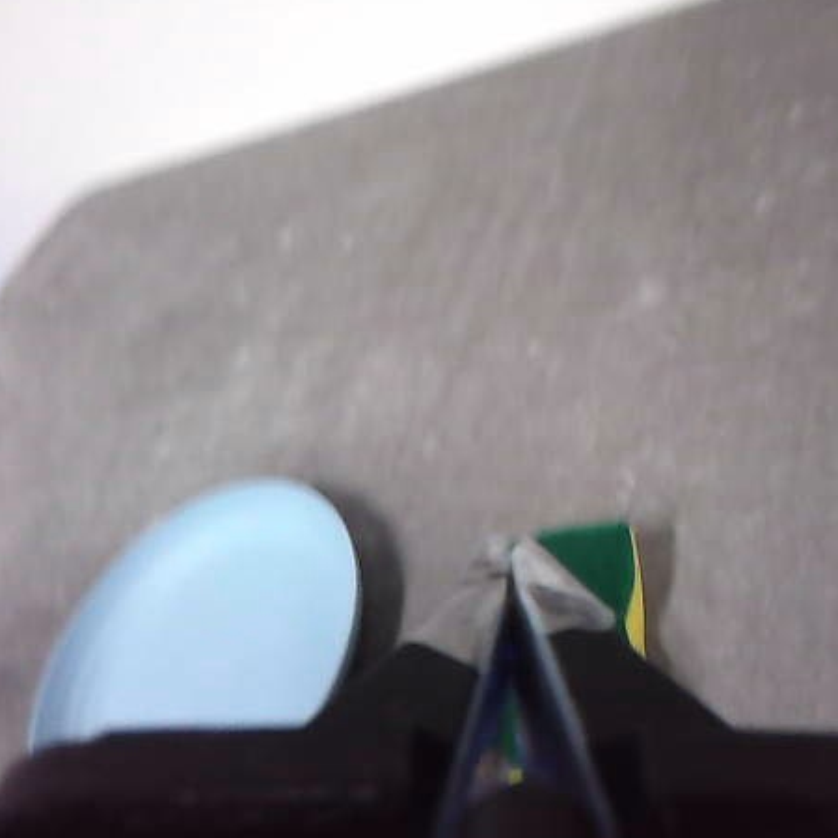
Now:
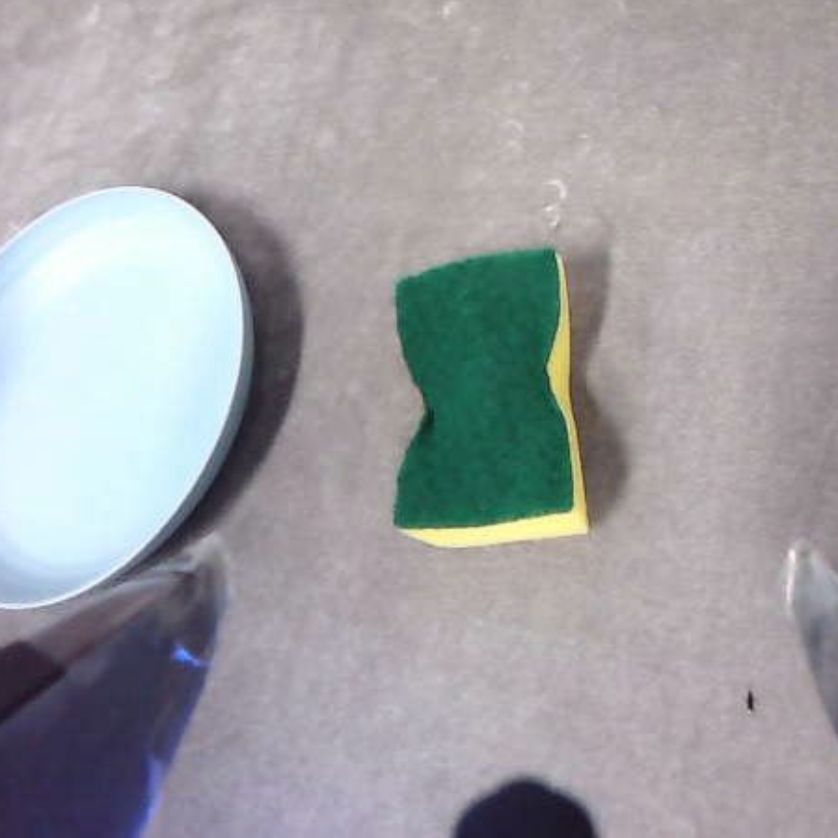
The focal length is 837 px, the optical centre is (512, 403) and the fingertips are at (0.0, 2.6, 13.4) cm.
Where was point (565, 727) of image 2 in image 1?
out of view
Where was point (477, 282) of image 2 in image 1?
[562, 546]
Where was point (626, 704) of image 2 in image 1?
out of view
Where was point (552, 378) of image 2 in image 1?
[629, 633]
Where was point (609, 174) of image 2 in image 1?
[671, 467]
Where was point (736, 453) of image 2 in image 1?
[802, 704]
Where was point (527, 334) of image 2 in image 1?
[607, 591]
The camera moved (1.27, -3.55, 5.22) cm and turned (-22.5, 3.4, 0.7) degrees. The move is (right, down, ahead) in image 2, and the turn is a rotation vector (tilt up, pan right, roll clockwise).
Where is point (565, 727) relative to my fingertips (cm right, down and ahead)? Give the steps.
In image 1: out of view, so can't triangulate
Depth ≈ 28.1 cm
Right of the camera = (x − centre x) × depth ÷ focal length = (565 − 512) × 28.1 ÷ 837 = 1.8 cm
Down from the camera = (y − centre y) × depth ÷ focal length = (727 − 403) × 28.1 ÷ 837 = 10.9 cm
From the fingertips = (right, down, depth) − fingertips = (1.8, 10.9, 28.1) − (0.0, 2.6, 13.4) = (1.8, 8.3, 14.7) cm
Would closing now pinch that exact spot? no
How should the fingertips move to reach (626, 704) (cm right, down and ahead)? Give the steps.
In image 1: out of view, so can't triangulate
Depth ≈ 27.6 cm
Right of the camera = (x − centre x) × depth ÷ focal length = (626 − 512) × 27.6 ÷ 837 = 3.8 cm
Down from the camera = (y − centre y) × depth ÷ focal length = (704 − 403) × 27.6 ÷ 837 = 9.9 cm
From the fingertips = (right, down, depth) − fingertips = (3.8, 9.9, 27.6) − (0.0, 2.6, 13.4) = (3.8, 7.3, 14.2) cm
Would closing now pinch that exact spot? no
